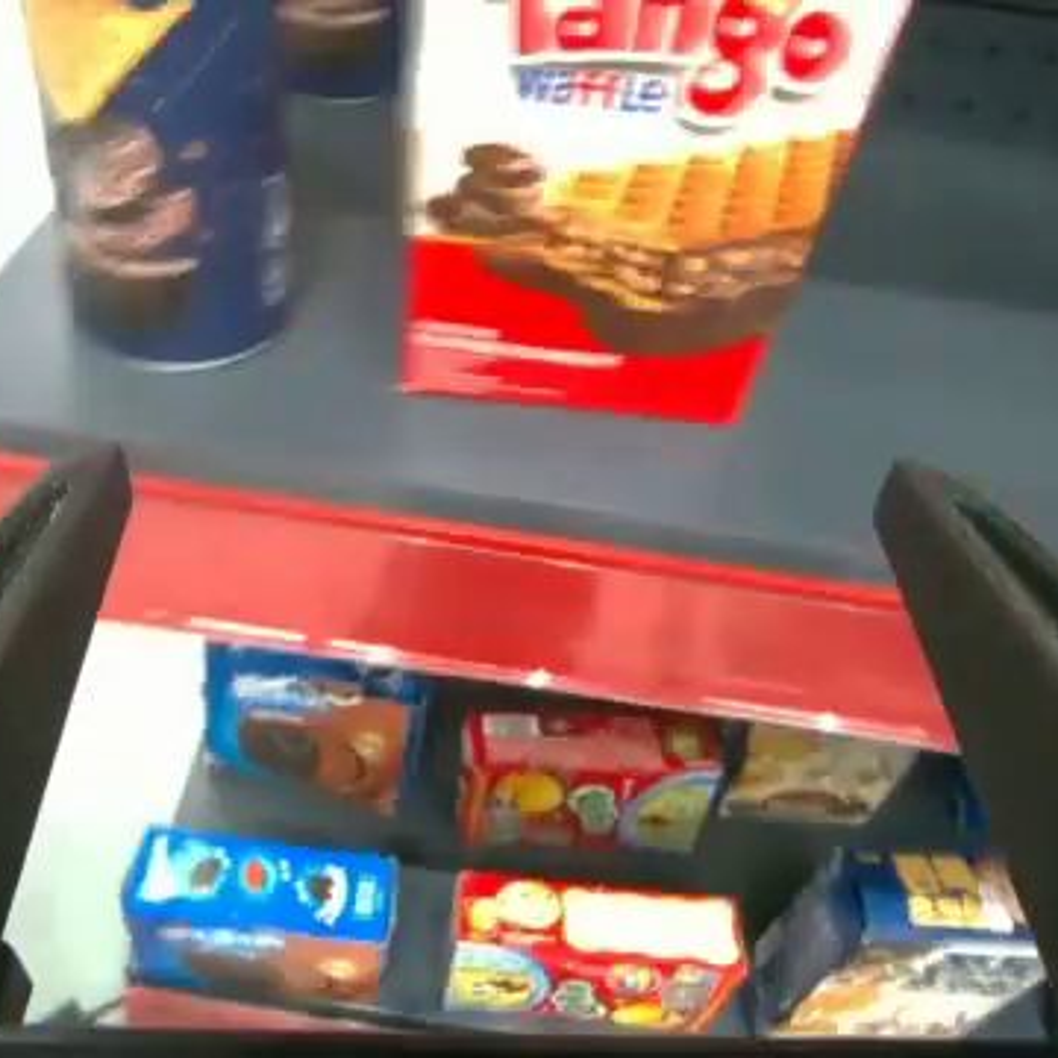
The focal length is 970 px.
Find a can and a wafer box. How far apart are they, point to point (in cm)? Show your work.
Can: pixel (154, 69), depth ≈ 21.3 cm
Wafer box: pixel (633, 142), depth ≈ 21.5 cm
Offset in the image plane ≈ 10.8 cm
Depth offset = 21.5 − 21.3 = 0.2 cm
Total distance = √(offset in the image plane² + depth offset²) = √(10.8² + 0.2²) = 10.8 cm
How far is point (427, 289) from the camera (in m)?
0.25
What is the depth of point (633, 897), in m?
0.51
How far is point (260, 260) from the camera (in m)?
0.26
